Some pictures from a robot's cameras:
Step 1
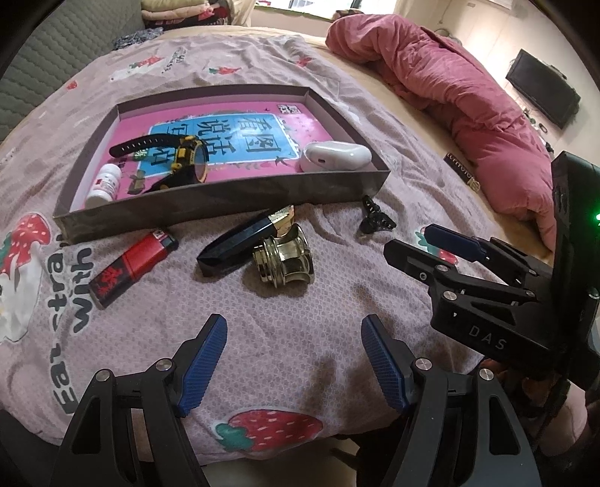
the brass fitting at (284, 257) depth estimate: 14.7 centimetres
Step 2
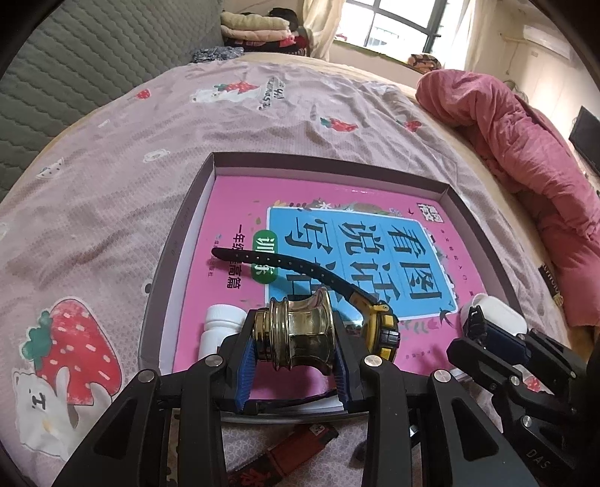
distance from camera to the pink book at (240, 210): 20.5 centimetres
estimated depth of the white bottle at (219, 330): 11.3 centimetres
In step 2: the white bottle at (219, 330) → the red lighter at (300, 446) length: 8.5 centimetres
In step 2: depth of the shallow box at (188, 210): 16.8 centimetres
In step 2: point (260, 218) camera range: 20.3 centimetres
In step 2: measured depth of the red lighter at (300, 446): 10.3 centimetres
